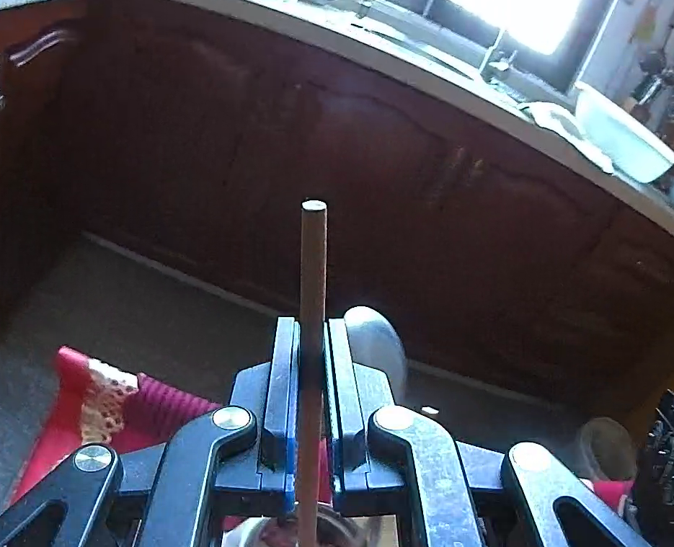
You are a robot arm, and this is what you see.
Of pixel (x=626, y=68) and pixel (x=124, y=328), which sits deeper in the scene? Pixel (x=626, y=68).
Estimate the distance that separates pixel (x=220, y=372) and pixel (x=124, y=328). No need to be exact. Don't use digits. Twenty-six centimetres.
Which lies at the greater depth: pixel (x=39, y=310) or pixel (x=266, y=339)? Pixel (x=266, y=339).
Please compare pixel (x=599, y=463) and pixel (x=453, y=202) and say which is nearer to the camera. Pixel (x=453, y=202).
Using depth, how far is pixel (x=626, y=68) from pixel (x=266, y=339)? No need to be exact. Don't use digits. One hundred forty-seven centimetres.
